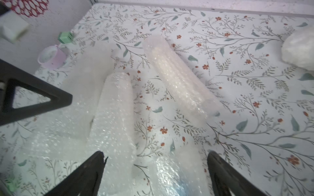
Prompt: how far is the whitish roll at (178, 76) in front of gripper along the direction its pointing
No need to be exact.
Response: 18 cm.

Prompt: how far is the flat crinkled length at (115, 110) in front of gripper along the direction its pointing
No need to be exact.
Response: 13 cm.

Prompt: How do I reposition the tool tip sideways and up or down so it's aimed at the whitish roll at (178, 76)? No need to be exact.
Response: 5 cm to the right, 2 cm up.

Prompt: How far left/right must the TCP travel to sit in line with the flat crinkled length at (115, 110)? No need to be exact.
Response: 8 cm to the left.

